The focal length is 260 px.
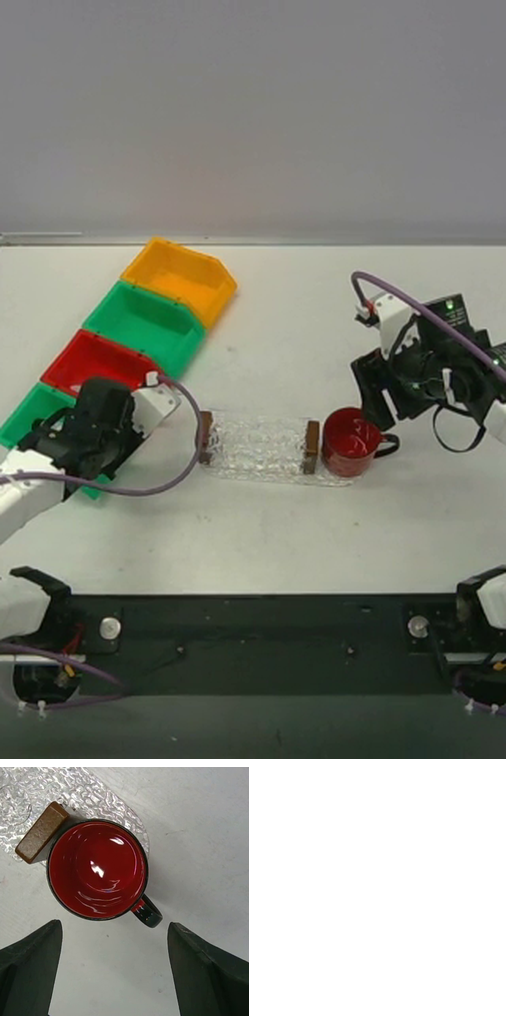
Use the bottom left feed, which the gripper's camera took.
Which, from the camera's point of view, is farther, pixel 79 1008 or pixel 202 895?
pixel 79 1008

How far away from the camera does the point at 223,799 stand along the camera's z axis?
29.4 centimetres

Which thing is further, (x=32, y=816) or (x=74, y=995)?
(x=74, y=995)

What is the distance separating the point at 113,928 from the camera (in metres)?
0.329

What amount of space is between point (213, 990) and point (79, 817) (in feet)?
0.796

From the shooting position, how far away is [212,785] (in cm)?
29.1

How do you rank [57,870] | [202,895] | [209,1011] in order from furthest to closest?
[202,895]
[57,870]
[209,1011]

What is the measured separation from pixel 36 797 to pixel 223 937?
0.913 ft

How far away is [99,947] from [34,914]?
9.3cm

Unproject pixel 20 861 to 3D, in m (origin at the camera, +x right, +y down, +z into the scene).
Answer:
(-0.126, -0.036, 0.316)

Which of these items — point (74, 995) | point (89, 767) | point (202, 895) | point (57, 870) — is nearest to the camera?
point (57, 870)

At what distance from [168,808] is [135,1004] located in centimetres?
25.3

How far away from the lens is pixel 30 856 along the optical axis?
23.2 cm

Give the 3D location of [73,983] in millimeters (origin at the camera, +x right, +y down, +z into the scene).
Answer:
(-68, 123, 347)

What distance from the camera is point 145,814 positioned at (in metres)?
0.300

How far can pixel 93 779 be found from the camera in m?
0.294

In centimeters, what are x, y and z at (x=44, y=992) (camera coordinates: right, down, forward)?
(-3.6, 4.5, 11.5)

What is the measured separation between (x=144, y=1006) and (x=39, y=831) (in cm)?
26.0

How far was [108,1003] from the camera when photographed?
351 millimetres

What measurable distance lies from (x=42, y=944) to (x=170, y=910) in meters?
0.229

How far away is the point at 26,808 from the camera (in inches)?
11.83

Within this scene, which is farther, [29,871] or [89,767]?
[29,871]

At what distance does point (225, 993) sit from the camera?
72 millimetres
